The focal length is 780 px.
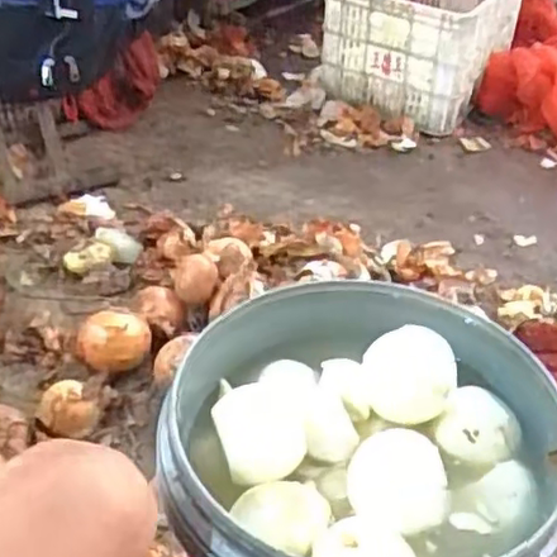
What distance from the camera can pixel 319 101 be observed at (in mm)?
1703

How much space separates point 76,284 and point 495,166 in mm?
884

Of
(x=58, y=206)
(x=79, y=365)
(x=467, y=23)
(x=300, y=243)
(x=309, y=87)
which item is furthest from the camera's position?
(x=309, y=87)

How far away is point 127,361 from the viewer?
1.044 meters

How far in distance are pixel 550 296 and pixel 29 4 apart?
2.946 ft

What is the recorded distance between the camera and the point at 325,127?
1643mm

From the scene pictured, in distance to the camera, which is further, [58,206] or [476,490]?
[58,206]

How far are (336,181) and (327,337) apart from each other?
835 millimetres

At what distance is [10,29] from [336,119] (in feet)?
2.371

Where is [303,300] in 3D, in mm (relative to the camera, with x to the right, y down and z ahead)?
(23, 19, 690)

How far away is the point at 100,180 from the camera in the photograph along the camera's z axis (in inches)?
56.42

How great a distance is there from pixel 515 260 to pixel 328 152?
0.475 meters

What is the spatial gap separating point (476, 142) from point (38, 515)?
1.393 meters

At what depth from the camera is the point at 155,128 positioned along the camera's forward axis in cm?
158.7

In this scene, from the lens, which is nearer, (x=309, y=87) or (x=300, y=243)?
(x=300, y=243)

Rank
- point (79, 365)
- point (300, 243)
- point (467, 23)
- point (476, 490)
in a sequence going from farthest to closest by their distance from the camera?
point (467, 23) → point (300, 243) → point (79, 365) → point (476, 490)

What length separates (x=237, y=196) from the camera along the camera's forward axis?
147.2 centimetres

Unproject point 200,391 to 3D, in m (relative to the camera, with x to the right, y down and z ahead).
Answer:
(-0.062, 0.092, 0.652)

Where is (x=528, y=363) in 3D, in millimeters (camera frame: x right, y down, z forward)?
(210, 72, 639)

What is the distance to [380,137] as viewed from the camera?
165.3 cm

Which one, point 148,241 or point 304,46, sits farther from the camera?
point 304,46

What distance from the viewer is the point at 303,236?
1213 millimetres

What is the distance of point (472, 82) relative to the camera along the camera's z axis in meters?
1.677
